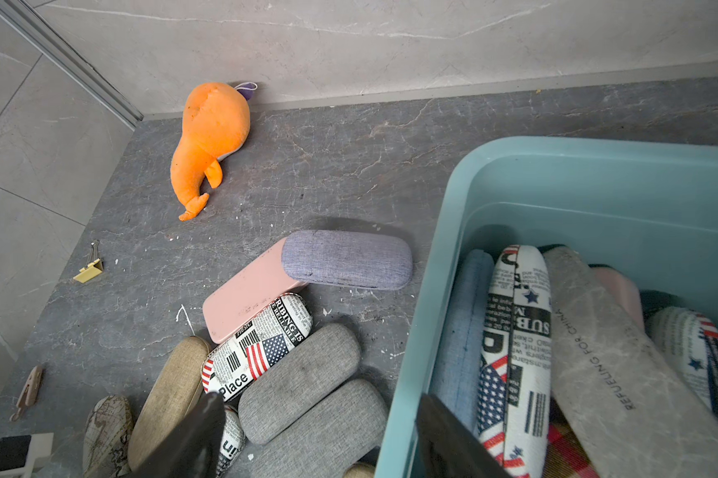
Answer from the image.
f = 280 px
How far do I need to slide sideways to line up with the teal plastic tub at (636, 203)? Answer: right 0.196 m
How far should the fingers shift up or down, in the wrist frame, to be in line with the teal plastic tub? Answer: up 0.033 m
Is the gripper going to be short of the teal plastic tub even after moving 0.17 m in the direction it points? Reply YES or NO. Answer: NO
